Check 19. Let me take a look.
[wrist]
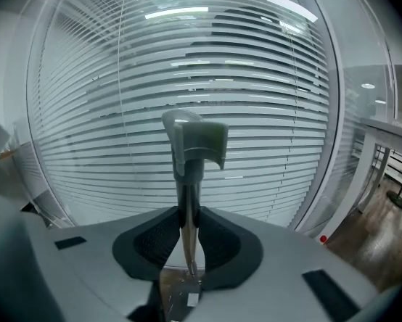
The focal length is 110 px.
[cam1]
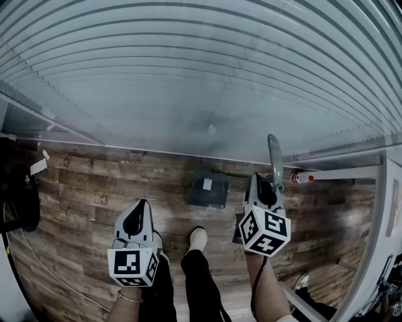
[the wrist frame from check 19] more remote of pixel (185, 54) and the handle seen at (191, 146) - pixel (185, 54)
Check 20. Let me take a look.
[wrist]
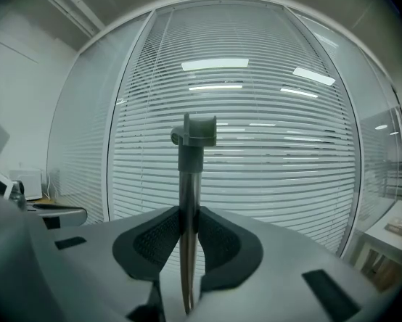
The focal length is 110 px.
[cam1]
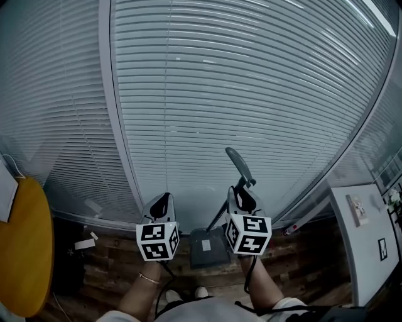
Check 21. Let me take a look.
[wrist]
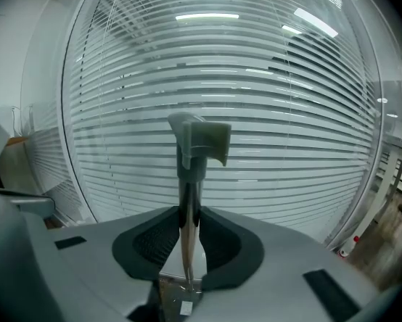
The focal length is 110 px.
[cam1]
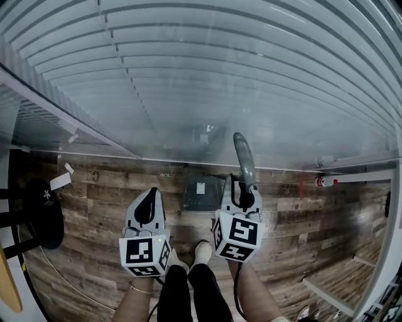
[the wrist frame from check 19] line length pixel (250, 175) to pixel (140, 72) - 13.3 inches
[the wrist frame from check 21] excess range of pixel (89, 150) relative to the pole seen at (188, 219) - 5.1 inches
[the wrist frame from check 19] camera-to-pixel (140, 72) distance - 6.3 inches
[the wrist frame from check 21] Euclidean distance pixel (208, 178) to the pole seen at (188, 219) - 5.4 inches
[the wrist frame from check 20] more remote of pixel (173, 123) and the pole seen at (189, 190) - pixel (173, 123)
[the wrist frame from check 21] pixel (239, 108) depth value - 7.0 inches
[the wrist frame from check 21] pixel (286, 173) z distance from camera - 8.5 inches
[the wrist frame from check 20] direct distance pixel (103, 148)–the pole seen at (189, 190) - 17.9 inches
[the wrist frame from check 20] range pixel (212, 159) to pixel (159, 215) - 8.8 inches
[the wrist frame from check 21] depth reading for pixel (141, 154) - 8.7 inches
